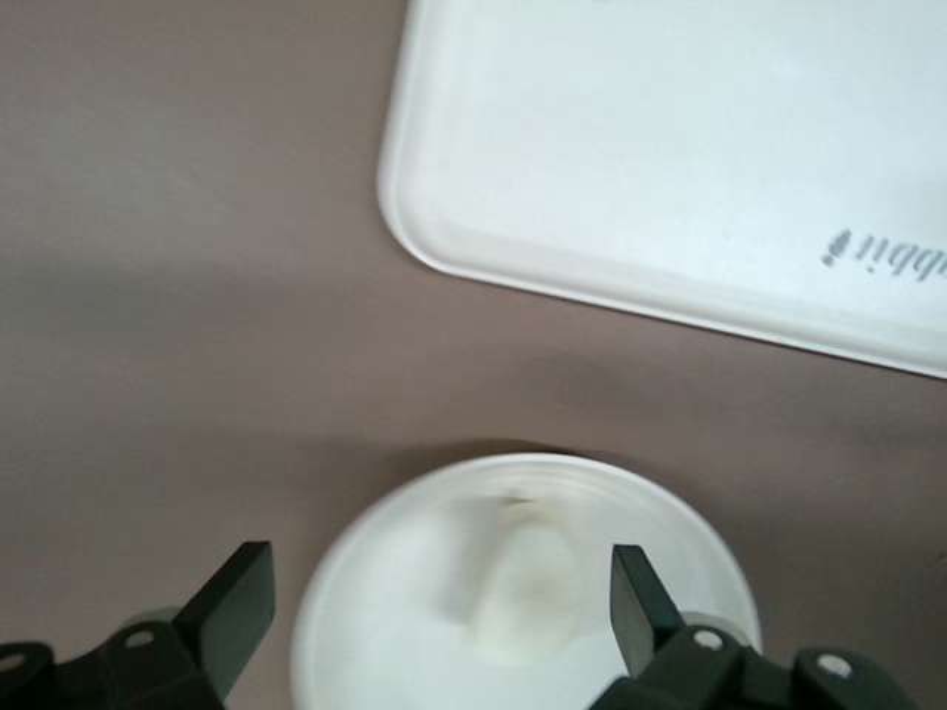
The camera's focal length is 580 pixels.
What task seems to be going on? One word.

Grasping

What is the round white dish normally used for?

Holding or serving food

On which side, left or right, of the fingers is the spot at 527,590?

Confirmed: right.

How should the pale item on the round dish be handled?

Grip it gently from both sides, as it may be soft or fragile.

